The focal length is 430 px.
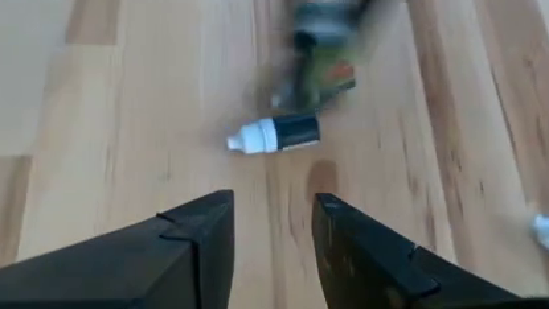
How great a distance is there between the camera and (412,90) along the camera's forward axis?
0.835 ft

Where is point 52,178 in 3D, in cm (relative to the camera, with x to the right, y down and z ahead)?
(-11.5, 1.3, 21.4)

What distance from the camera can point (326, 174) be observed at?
23.2 cm

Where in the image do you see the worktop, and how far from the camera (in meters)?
(46, 94), 0.229 meters

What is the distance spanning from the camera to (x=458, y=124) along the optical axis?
0.821ft

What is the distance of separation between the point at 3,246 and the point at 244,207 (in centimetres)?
12.0

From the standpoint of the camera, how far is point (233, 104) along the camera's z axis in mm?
239

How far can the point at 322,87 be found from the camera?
0.231m

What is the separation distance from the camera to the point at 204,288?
66 millimetres

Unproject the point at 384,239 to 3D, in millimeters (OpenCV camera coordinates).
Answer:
(20, 15, 81)

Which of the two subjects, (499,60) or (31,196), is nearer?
(31,196)

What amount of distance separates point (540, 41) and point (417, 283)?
0.270 m

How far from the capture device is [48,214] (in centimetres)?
20.8

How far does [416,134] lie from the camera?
24.6 cm

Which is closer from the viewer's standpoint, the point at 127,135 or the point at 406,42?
the point at 127,135

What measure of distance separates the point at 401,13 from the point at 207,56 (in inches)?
4.91

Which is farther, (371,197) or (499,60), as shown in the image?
(499,60)

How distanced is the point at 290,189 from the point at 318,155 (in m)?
0.025
